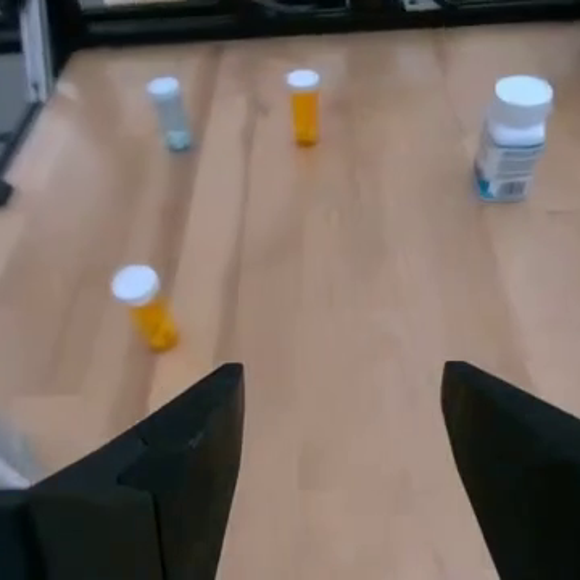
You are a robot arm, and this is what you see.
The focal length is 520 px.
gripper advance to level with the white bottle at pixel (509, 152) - 287 millimeters
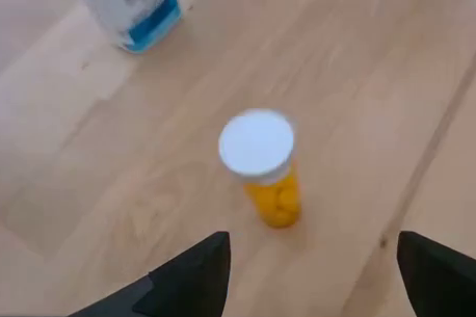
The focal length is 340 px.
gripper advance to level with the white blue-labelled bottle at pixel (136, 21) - 137 millimeters
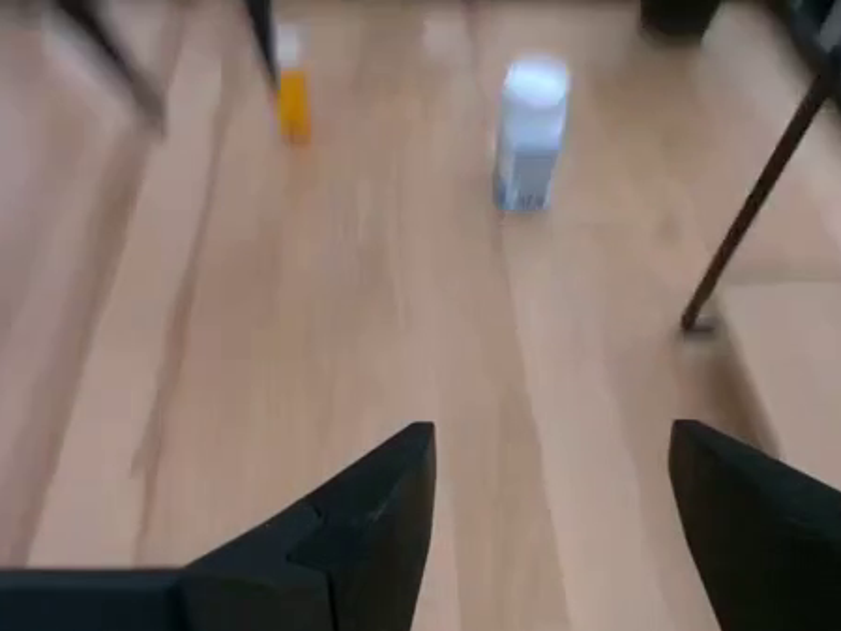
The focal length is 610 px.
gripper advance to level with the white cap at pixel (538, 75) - 295 millimeters
